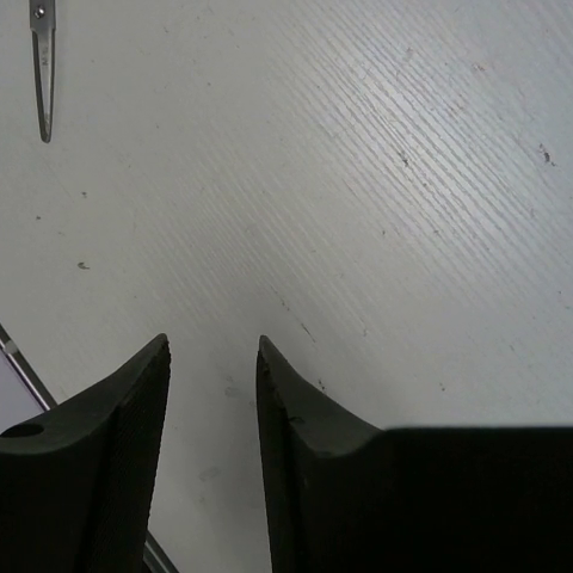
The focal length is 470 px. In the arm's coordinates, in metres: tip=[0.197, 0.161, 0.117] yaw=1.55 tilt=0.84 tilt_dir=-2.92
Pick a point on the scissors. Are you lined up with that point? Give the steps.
Scissors: pixel (47, 24)
Spot straight below the gripper: (271, 309)
Offset right in the image ≈ -0.130 m
Offset up in the image ≈ 0.160 m
Image right, in the arm's axes = (cos(yaw), sin(yaw)) = (cos(1.55), sin(1.55)) = (0.021, 1.000)
Image up, in the arm's axes = (-sin(yaw), cos(yaw)) = (-1.000, 0.021)
Move = offset right × image right + offset up × image up = -0.130 × (0.021, 1.000) + 0.160 × (-1.000, 0.021) = (-0.163, -0.127) m
Goal = tip + move = (0.197, 0.161) + (-0.163, -0.127) = (0.034, 0.034) m
Length of the move = √((-0.163)² + (-0.127)²) = 0.207 m
Lined up (within 0.02 m)? 0.207 ≥ 0.02, so no
